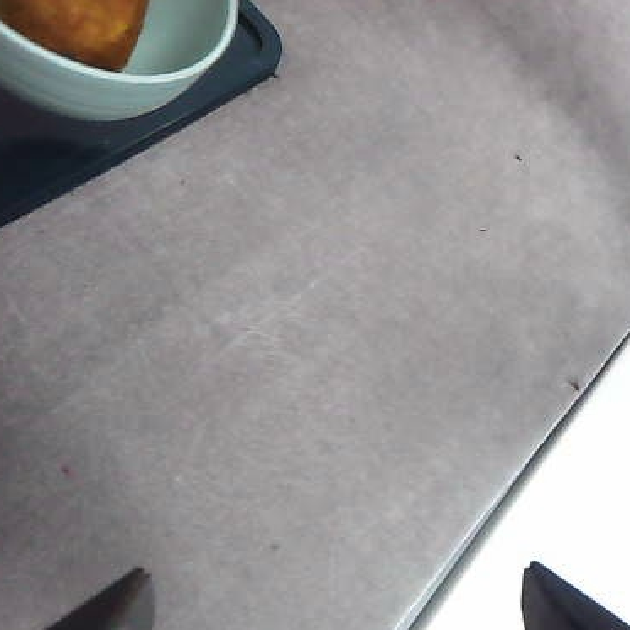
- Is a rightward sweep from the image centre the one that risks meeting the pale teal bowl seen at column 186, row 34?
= no
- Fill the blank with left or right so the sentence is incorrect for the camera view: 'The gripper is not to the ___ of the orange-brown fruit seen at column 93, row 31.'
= right
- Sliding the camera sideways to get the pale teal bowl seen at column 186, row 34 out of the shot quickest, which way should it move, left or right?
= right
